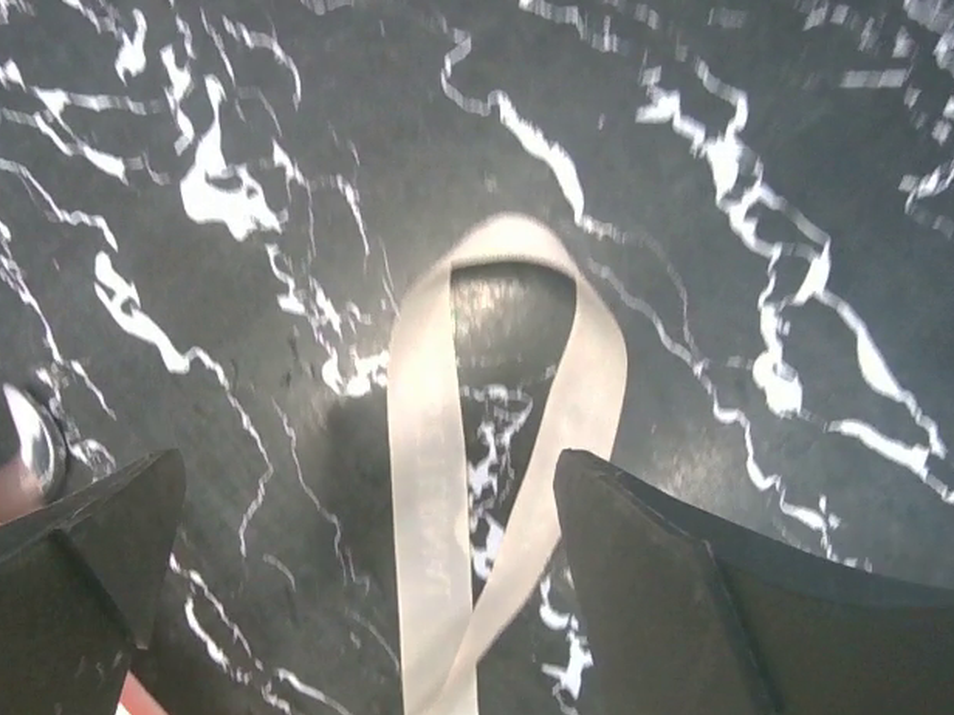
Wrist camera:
[request] Does aligning the hand with the beige ribbon @ (446, 633) involve moving right?
[reply] yes
